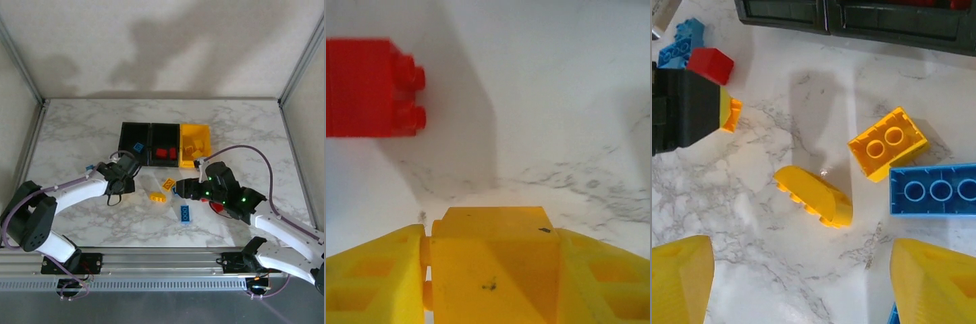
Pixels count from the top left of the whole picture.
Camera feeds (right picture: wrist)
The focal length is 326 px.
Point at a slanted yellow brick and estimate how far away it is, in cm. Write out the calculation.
Location: (813, 194)
Endpoints: (779, 169), (852, 222)
Span in pixels = √((852 - 779)² + (222 - 169)²) = 90 px
Physical span ≈ 6.7 cm
Depth = focal length · physical span / span in pixels = 326 · 6.7 / 90 = 24.3 cm
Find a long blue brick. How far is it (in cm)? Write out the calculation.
Location: (946, 190)
Endpoints: (945, 165), (945, 216)
Span in pixels = 216 - 165 = 51 px
Physical span ≈ 3.1 cm
Depth = focal length · physical span / span in pixels = 326 · 3.1 / 51 = 19.8 cm
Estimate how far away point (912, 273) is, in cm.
7.7
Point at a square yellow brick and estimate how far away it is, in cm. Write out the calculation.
Location: (893, 143)
Endpoints: (860, 165), (915, 125)
Span in pixels = √((915 - 860)² + (165 - 125)²) = 68 px
Physical span ≈ 4.7 cm
Depth = focal length · physical span / span in pixels = 326 · 4.7 / 68 = 22.5 cm
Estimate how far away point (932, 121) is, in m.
0.239
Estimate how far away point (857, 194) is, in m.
0.250
